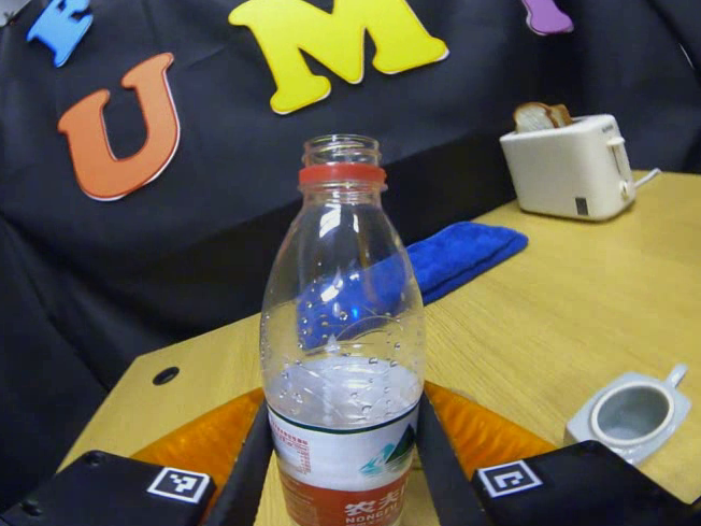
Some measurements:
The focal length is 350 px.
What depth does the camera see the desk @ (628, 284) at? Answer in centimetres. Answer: 26.6 centimetres
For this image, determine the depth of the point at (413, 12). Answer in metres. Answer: 0.441 metres
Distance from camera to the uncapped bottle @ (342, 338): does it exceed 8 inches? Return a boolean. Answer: false
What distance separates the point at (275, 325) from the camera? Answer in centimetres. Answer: 10.2 centimetres
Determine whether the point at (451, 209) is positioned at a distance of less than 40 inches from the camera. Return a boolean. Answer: true
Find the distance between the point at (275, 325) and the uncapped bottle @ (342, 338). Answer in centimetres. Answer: 2.2 centimetres
